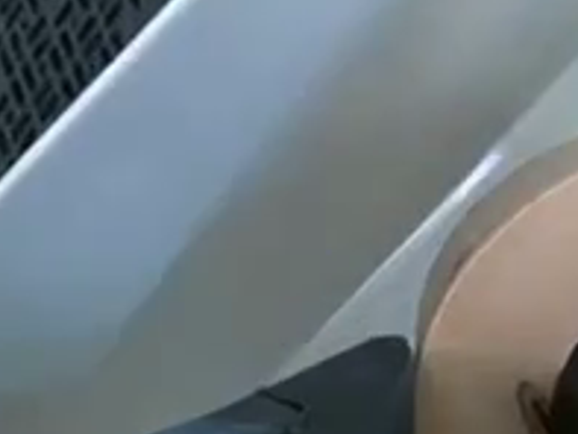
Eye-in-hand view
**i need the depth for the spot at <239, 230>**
11.8cm

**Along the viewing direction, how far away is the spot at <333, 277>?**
14.3cm

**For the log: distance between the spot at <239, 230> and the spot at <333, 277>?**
3.0cm

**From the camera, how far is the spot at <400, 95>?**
12.3cm

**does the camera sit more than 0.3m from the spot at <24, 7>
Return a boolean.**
true

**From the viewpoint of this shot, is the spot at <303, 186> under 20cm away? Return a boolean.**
true

